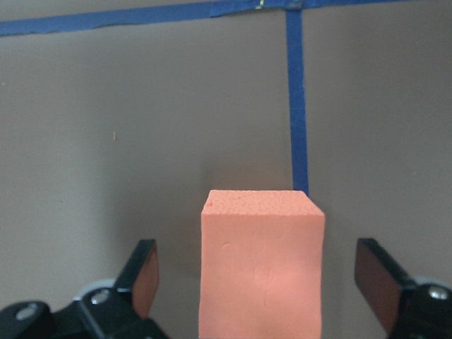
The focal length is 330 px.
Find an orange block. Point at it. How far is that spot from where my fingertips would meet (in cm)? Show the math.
Where the fingertips would meet: at (255, 248), depth: about 15.9 cm
Orange block: at (263, 236), depth: about 15.0 cm
Ahead = object depth - fingertip depth = 15.0 - 15.9 = -0.9 cm
Right of the fingertips: about 0.3 cm
Down from the fingertips: about -0.8 cm
Distance = sqrt(ahead^2 + right^2 + down^2) = sqrt((-0.9)^2 + 0.3^2 + (-0.8)^2) = 1.2 cm
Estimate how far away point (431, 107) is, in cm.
20.3
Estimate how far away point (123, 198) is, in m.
0.21
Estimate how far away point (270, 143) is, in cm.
20.7
